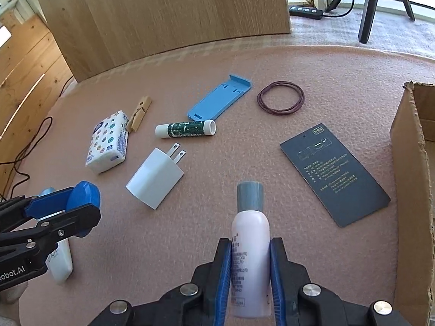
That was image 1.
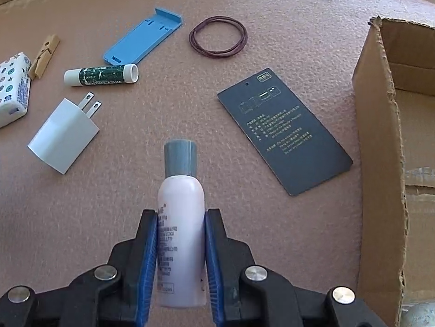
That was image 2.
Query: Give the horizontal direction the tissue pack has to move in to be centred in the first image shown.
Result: right
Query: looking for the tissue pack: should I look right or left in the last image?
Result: left
